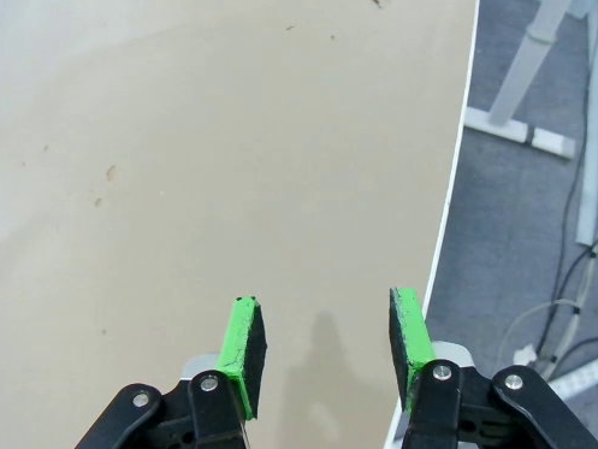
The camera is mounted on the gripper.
**Question:** Estimate the distance between the camera and the smooth tan table @ (177,102). Give it in cm. A rough figure will do.
**Answer:** 29

**Question:** depth of the spot at (336,98)
Give it in cm. A rough figure will do.
**Answer:** 27

**Question:** please estimate depth for the spot at (385,49)
Give it in cm. A rough figure will do.
**Answer:** 28

